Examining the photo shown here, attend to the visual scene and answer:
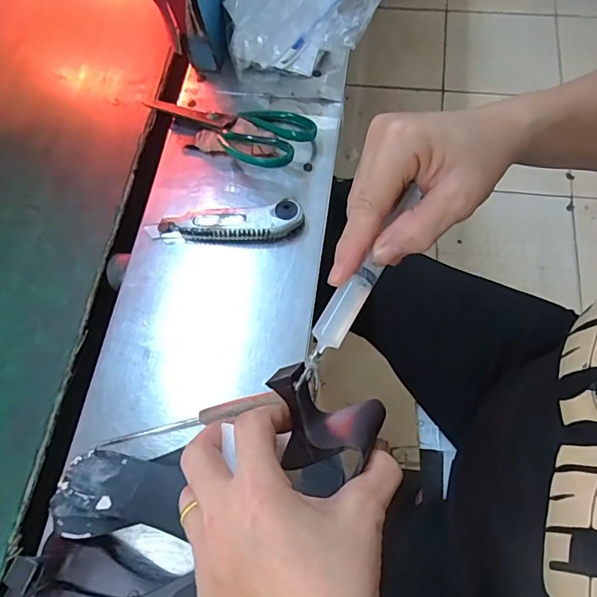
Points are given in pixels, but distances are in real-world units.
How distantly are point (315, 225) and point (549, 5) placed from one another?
6.226 feet

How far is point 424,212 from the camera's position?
0.255m

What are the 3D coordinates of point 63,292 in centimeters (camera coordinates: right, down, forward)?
(-24.7, -0.7, 50.8)

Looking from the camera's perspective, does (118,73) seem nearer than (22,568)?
No

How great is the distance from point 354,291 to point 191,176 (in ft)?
1.078

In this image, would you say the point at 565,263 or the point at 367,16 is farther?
the point at 565,263

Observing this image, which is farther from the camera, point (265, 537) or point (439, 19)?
point (439, 19)

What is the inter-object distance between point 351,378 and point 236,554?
0.978 m

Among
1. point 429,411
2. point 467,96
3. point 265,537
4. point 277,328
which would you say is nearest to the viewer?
point 265,537

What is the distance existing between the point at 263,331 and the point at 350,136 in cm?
133.4

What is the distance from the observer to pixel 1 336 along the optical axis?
0.498 metres

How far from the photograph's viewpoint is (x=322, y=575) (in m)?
0.196

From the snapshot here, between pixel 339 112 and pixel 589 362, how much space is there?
41.8 centimetres

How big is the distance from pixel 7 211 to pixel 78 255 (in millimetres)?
113

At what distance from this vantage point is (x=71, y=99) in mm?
638

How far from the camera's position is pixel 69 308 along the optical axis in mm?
502

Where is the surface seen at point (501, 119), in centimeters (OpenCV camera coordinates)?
(11.9, -10.5, 26.5)

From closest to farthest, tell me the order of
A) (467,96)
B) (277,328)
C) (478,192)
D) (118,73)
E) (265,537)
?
1. (265,537)
2. (478,192)
3. (277,328)
4. (118,73)
5. (467,96)

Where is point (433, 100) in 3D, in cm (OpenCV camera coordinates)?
(49.2, -71.8, 166.1)

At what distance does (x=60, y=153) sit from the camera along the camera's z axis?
59.7 cm

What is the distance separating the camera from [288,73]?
0.575m

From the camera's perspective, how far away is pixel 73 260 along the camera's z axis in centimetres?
52.0

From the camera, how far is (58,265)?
0.520m
